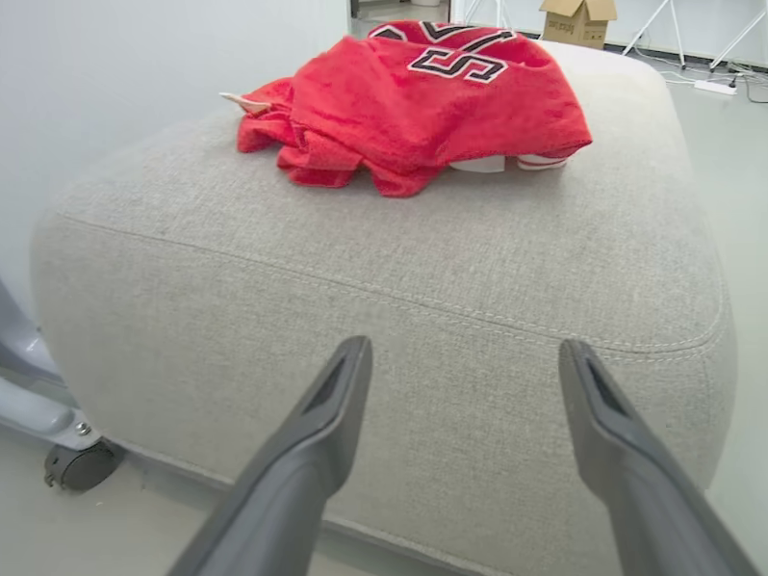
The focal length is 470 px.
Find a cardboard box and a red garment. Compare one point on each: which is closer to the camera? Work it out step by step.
Cardboard box: pixel (563, 26), depth ≈ 262.5 cm
Red garment: pixel (426, 95), depth ≈ 31.4 cm
Compare the depths: 31.4 < 262.5
Closer: red garment
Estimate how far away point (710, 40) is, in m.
2.777
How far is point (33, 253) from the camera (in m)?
0.360
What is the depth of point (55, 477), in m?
0.483
